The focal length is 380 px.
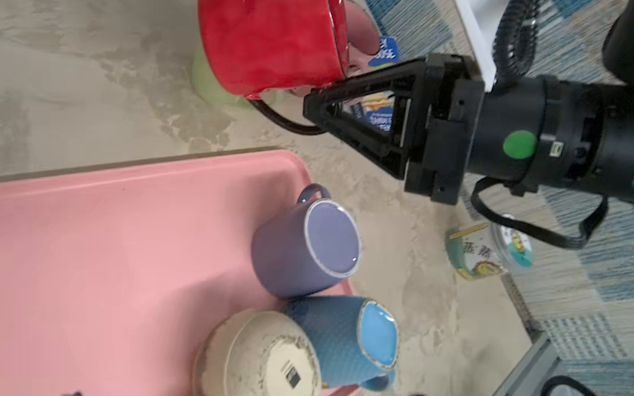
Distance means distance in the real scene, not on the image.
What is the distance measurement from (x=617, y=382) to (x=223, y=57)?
809mm

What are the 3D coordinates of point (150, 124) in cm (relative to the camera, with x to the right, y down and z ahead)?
(-18.4, -7.5, 38.5)

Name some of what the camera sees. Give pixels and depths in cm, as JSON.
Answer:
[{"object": "beige mug", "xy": [264, 381], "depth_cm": 28.4}]

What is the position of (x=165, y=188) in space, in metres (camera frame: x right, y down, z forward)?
(-0.159, -0.009, 0.371)

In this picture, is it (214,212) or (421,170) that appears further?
(214,212)

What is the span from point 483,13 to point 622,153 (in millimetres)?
93

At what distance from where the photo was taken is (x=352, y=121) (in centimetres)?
26.6

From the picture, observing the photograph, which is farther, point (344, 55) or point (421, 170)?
point (344, 55)

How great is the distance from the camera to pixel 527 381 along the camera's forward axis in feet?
2.237

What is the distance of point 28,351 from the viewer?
25.7cm

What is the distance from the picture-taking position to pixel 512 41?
21.1 centimetres

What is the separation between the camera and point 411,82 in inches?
9.17

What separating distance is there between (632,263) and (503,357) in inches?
9.24

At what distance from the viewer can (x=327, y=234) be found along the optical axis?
0.381m

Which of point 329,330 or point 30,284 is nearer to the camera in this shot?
point 30,284

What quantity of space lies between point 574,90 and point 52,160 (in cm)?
38.4

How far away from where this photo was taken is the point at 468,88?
202 millimetres

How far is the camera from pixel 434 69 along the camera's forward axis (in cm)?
22.6
